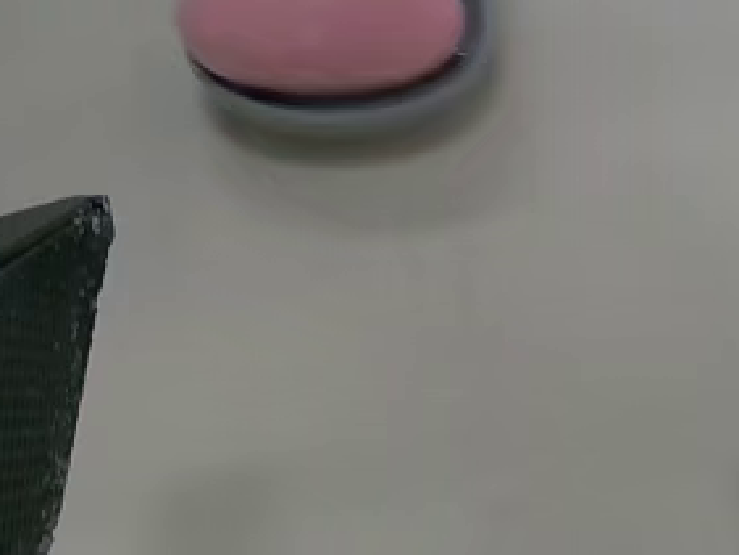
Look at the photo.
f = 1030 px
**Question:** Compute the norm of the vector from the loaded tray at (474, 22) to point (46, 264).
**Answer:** About 114 millimeters, straight-line.

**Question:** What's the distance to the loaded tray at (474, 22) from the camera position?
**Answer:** Its depth is about 179 millimeters.

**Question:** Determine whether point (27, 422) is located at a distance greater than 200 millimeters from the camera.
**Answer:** no

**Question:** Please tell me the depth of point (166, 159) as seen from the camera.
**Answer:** I'd say 169 millimeters.

